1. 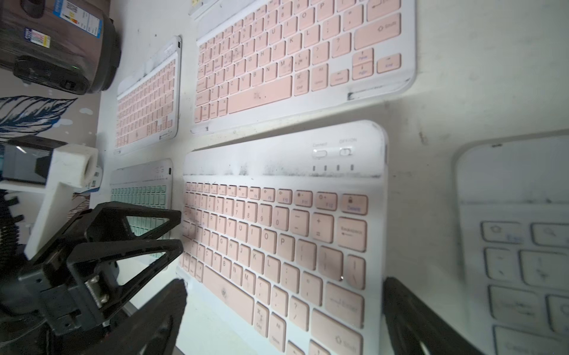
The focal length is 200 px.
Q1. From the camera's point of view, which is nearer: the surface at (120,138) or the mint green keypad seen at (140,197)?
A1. mint green keypad seen at (140,197)

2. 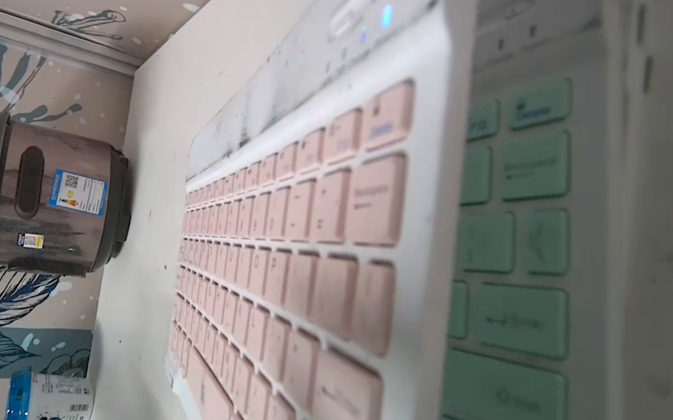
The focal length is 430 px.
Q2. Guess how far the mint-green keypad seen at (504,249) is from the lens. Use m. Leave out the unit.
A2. 0.121

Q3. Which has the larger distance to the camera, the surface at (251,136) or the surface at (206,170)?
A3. surface at (206,170)

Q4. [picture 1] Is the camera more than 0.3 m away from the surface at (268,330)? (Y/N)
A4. N.

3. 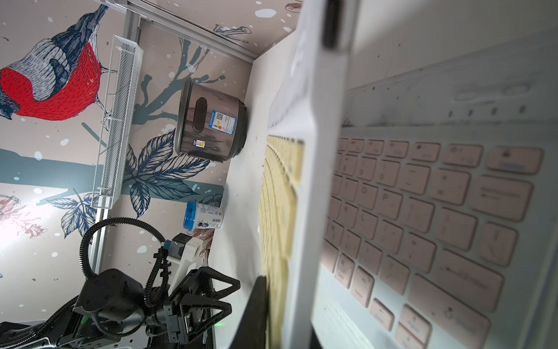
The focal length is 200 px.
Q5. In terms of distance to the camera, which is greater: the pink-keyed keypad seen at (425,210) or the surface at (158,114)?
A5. surface at (158,114)

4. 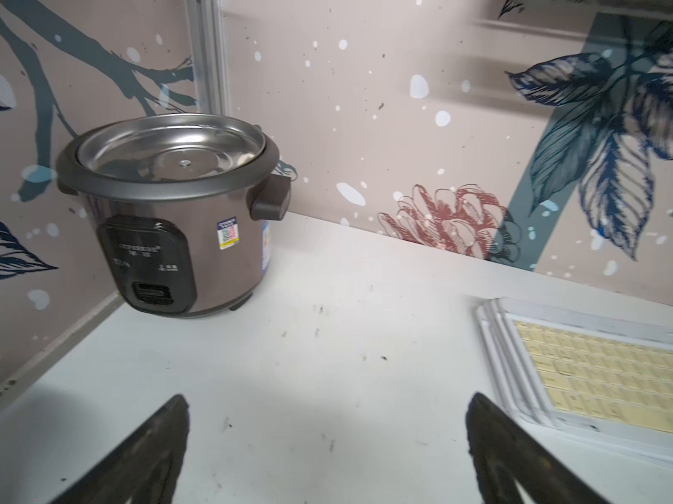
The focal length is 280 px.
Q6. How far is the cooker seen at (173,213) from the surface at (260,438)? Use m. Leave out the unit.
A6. 0.192

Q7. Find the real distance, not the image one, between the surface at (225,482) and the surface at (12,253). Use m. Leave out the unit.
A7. 0.298

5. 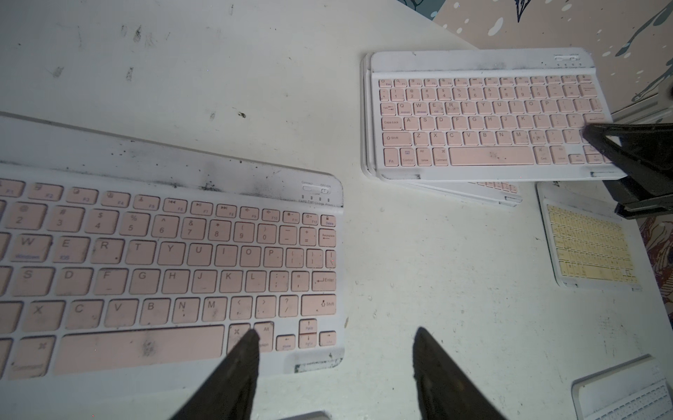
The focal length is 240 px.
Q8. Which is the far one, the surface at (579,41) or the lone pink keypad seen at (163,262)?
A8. surface at (579,41)

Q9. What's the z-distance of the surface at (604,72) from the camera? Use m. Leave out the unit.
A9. 0.475

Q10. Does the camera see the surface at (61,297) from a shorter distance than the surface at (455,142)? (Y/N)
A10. Y.

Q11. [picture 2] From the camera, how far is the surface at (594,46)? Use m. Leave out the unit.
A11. 0.112

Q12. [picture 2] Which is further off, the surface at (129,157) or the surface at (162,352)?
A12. surface at (129,157)

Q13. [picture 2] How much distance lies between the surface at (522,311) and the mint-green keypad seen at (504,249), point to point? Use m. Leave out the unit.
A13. 0.015

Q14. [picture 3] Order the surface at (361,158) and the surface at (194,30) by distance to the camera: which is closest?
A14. surface at (361,158)

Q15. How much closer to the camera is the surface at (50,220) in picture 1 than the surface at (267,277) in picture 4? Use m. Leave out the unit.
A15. 0.236

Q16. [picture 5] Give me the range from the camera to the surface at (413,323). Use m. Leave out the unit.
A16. 0.217

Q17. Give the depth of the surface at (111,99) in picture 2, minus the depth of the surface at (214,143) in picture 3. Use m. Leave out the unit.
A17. 0.149

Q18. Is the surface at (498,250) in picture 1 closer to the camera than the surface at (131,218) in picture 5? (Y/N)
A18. Y.

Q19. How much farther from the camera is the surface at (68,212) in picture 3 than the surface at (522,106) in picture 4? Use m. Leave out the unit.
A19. 0.223

